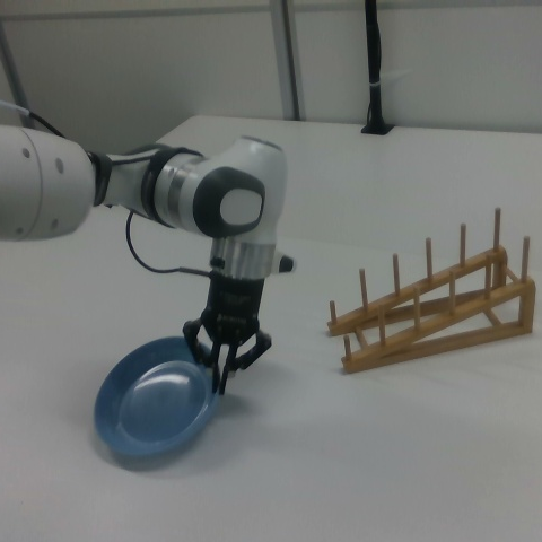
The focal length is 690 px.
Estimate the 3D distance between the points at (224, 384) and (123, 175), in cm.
32.7
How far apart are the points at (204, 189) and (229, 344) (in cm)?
25.3
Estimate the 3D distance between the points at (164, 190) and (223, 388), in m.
0.307
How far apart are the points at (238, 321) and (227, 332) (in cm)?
2.3
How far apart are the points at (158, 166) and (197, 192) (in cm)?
8.0
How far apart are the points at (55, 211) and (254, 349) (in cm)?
39.9
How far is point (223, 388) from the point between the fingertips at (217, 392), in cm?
1.7
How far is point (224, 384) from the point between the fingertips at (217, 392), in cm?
2.2
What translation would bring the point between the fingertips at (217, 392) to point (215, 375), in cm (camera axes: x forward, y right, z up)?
-1.7, -0.2, 2.7
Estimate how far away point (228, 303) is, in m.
0.925
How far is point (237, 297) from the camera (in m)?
0.923
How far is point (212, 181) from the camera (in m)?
0.814
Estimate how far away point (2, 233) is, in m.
0.631
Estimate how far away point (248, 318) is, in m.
0.956
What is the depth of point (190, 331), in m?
0.957
